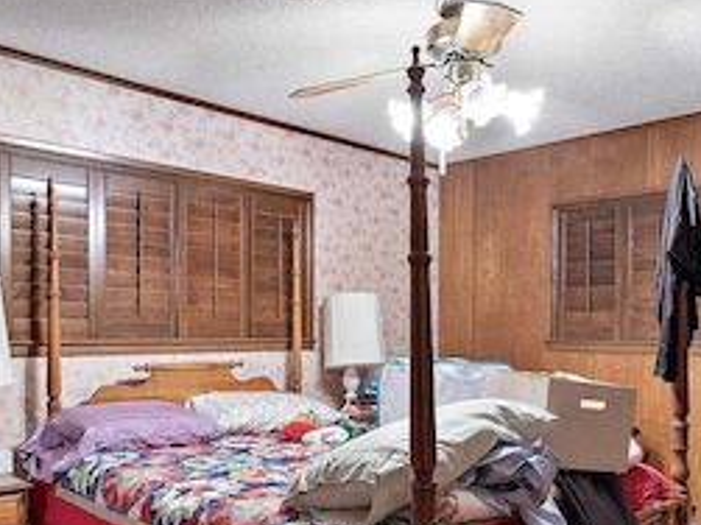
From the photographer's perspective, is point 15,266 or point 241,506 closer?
point 241,506

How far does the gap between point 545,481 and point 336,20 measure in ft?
6.92

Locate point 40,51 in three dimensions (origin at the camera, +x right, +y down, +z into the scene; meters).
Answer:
(-1.42, -0.93, 3.72)

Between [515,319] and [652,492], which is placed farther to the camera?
[515,319]

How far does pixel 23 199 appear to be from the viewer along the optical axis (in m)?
3.70

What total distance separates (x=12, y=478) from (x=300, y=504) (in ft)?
5.57

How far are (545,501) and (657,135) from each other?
3.16 m

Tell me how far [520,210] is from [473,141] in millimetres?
577

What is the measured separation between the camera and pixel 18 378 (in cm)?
359

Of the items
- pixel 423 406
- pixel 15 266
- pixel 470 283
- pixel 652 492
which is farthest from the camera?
pixel 470 283

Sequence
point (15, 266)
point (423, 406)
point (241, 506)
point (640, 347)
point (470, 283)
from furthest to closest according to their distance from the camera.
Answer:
point (470, 283), point (640, 347), point (15, 266), point (241, 506), point (423, 406)

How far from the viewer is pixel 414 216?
6.10 ft

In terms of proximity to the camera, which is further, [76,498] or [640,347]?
[640,347]

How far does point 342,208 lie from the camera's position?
5128 millimetres

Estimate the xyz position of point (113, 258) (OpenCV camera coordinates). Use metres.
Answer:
(-1.22, 0.01, 3.98)

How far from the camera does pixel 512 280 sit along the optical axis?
5.31 metres

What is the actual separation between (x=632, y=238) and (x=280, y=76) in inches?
92.0

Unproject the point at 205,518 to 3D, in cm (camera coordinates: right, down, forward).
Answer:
(-44, 78, 221)

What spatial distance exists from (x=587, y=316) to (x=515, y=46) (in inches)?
80.7

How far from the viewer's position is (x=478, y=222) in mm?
5552

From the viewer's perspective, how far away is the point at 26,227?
3703mm

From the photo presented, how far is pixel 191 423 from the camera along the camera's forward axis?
3555 millimetres

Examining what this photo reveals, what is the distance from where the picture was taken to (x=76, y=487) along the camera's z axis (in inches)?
116
